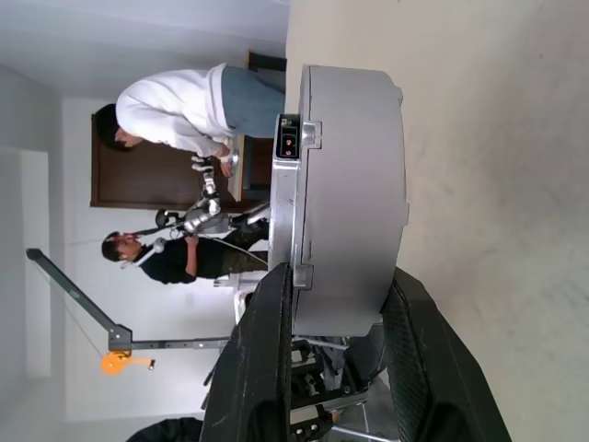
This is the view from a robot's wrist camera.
deeper of pixel (391, 289) and pixel (442, 164): pixel (442, 164)
pixel (506, 232) to pixel (442, 164) dist: 6 cm
farther of pixel (506, 232) and pixel (309, 229): pixel (506, 232)
pixel (235, 344) camera depth: 7 cm
pixel (441, 386) depth: 6 cm
depth reading for pixel (393, 285): 9 cm
